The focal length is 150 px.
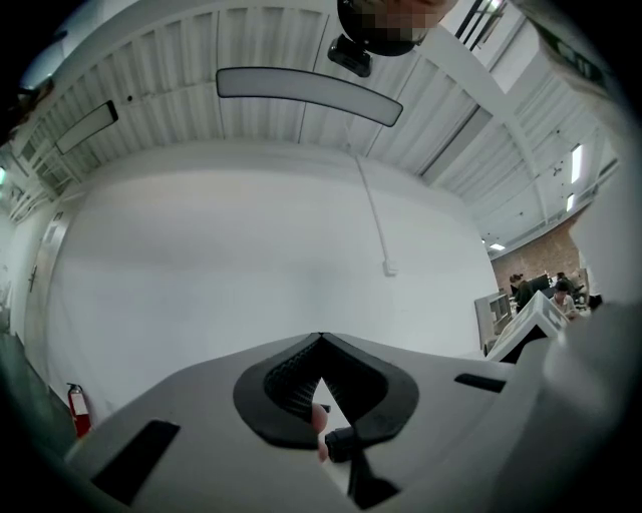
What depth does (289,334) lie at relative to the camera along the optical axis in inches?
24.79

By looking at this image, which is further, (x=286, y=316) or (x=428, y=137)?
(x=428, y=137)

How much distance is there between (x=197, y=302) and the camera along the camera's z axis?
1.867 feet

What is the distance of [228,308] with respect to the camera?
60.3 centimetres

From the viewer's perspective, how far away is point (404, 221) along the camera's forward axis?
1.144 m

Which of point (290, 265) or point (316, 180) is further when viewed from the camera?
point (316, 180)

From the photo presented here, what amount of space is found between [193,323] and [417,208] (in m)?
1.861

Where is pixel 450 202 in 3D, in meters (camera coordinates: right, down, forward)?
(1.765, -0.756, 1.642)

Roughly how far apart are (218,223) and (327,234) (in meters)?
0.639

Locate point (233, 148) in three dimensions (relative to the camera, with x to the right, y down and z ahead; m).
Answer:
(-0.772, -0.944, 1.024)

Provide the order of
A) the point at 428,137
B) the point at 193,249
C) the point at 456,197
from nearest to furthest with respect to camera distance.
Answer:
the point at 193,249
the point at 428,137
the point at 456,197

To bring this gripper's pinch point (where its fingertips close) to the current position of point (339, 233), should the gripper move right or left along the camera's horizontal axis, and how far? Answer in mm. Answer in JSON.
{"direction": "right", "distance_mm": 96}

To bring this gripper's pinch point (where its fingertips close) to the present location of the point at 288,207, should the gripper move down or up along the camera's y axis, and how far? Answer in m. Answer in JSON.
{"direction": "up", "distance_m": 0.365}

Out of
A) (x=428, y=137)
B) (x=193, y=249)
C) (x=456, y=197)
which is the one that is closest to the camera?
(x=193, y=249)

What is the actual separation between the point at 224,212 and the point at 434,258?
5.125 ft

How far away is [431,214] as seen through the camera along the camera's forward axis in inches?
52.36

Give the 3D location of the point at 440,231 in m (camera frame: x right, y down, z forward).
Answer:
(1.168, -0.255, 1.259)

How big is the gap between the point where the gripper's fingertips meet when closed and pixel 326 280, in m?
0.673

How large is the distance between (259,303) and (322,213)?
645 millimetres

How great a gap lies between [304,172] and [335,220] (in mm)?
495

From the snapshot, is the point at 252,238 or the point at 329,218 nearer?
the point at 252,238

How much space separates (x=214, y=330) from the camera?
0.548m

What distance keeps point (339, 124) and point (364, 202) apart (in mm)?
819

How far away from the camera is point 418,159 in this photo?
1398 millimetres

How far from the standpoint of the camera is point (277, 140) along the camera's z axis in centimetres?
119.6

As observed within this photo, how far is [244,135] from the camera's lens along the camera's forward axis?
1.126 m

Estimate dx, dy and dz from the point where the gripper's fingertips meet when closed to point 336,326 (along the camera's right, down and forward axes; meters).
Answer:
(0.060, 0.281, 0.585)
